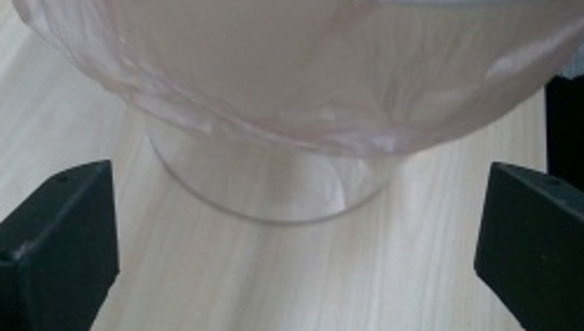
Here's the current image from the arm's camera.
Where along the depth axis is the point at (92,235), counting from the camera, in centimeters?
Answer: about 8.7 cm
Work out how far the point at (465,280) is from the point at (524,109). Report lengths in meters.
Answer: about 0.112 m
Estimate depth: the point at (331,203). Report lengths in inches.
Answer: about 9.9 in
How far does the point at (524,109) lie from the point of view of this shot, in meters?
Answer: about 0.298 m
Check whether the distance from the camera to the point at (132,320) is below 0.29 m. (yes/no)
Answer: yes
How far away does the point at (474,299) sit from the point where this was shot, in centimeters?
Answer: about 24.2 cm
